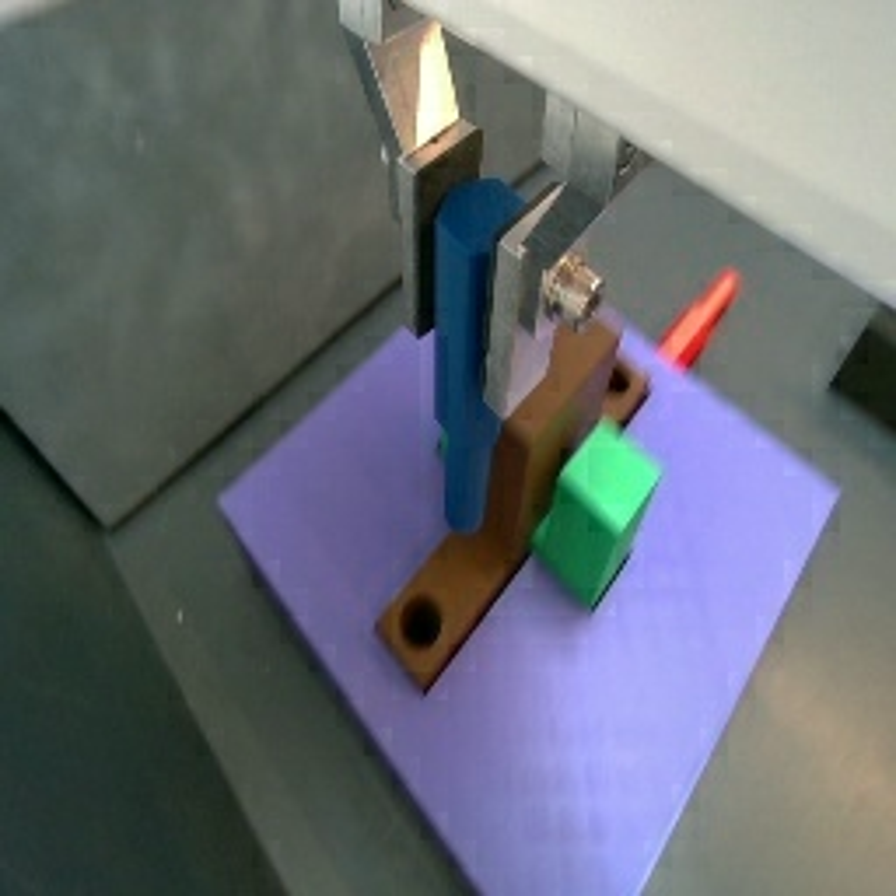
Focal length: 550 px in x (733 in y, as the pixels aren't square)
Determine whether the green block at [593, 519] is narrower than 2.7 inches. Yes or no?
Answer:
yes
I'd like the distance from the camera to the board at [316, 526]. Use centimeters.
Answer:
The camera is 27.7 centimeters from the board at [316, 526].
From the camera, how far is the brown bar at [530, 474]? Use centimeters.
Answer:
Looks like 21.6 centimeters.
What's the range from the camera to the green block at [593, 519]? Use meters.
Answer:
0.221 meters or so.
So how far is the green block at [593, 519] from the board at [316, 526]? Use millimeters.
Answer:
Roughly 136 millimeters.
